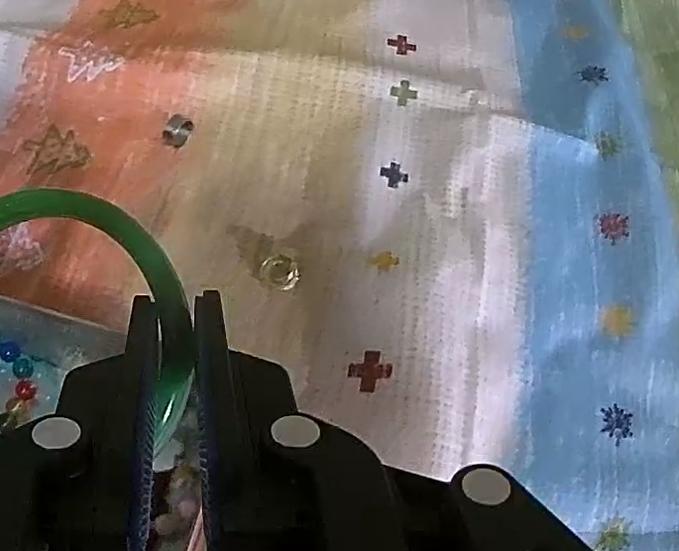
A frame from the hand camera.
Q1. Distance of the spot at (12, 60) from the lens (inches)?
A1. 12.7 inches

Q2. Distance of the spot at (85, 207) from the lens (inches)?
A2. 5.1 inches

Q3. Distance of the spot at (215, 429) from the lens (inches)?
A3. 3.3 inches

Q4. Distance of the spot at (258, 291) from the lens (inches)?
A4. 11.6 inches

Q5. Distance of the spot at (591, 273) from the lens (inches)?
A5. 12.8 inches

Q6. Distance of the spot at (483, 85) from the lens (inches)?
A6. 14.8 inches

